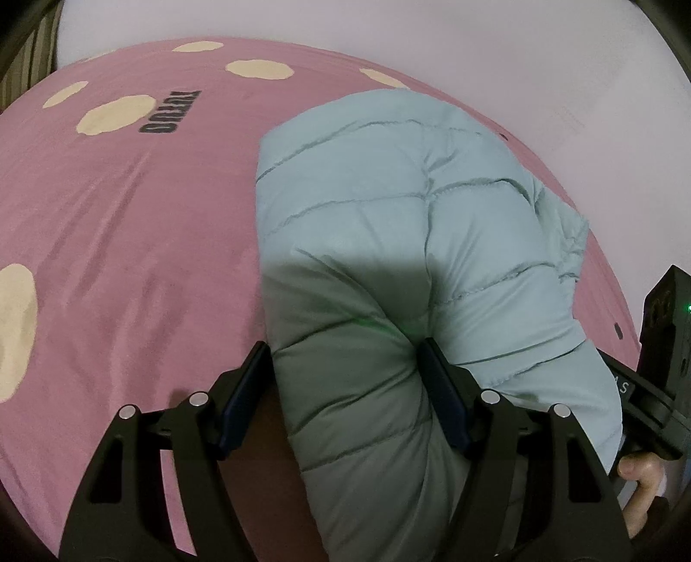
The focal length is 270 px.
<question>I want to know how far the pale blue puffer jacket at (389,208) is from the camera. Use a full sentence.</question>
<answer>The depth of the pale blue puffer jacket at (389,208) is 116 millimetres.</answer>
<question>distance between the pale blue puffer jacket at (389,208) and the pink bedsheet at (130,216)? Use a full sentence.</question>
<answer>The 3D distance between the pale blue puffer jacket at (389,208) and the pink bedsheet at (130,216) comes to 150 millimetres.</answer>
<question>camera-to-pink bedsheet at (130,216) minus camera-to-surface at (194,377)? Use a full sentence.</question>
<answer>The extra depth of the pink bedsheet at (130,216) over the surface at (194,377) is 22 millimetres.</answer>
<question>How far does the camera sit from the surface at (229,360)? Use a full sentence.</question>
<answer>The image puts the surface at (229,360) at a depth of 109 millimetres.</answer>
